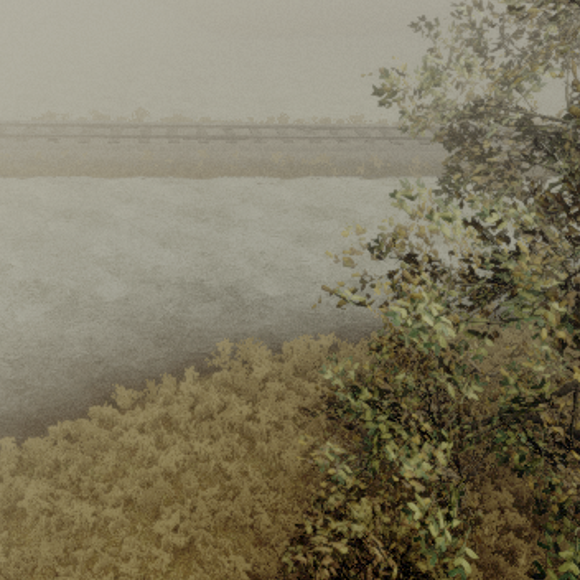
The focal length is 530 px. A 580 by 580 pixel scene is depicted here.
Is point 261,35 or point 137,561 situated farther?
point 261,35

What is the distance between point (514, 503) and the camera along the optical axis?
39.9ft

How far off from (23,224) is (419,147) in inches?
748

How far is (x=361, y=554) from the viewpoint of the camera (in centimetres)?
811

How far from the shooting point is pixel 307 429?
12.4 metres

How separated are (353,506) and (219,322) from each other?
7978 millimetres

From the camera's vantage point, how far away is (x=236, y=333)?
15254mm

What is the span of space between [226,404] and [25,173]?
15355 mm

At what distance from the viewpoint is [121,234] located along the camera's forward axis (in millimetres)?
18852

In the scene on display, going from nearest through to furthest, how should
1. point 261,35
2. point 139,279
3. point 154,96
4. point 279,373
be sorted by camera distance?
point 279,373 → point 139,279 → point 154,96 → point 261,35

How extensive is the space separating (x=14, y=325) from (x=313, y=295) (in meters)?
9.03

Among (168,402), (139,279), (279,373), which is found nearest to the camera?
(168,402)

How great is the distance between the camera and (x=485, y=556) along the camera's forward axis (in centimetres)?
1085

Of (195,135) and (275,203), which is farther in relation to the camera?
(195,135)

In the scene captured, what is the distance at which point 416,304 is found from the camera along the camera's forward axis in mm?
6190

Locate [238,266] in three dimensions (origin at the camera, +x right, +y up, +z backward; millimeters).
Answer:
(-1849, 906, -18045)

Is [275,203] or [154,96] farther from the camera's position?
[154,96]

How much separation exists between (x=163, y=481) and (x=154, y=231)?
10.6 metres

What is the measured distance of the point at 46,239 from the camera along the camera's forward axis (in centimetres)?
1810

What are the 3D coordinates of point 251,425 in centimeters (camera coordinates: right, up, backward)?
(-95, -299, -1244)
